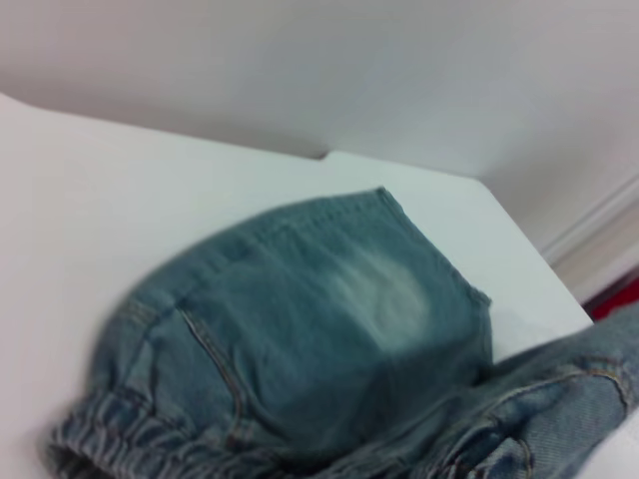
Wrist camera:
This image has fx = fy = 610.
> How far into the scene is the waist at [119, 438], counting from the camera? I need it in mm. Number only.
291
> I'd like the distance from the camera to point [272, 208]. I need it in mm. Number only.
516
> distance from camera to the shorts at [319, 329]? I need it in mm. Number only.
437
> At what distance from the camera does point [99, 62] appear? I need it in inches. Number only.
17.0
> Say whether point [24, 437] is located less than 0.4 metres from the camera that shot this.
Yes
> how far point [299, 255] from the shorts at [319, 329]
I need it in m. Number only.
0.067
